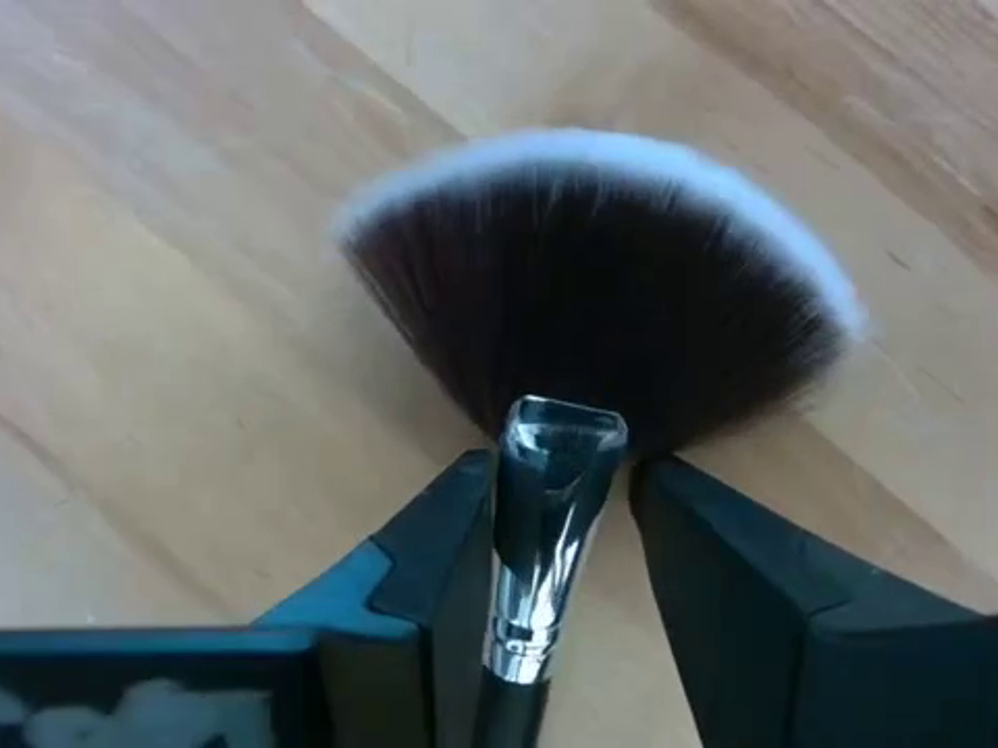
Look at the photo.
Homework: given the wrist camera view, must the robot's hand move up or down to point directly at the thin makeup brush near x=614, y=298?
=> up
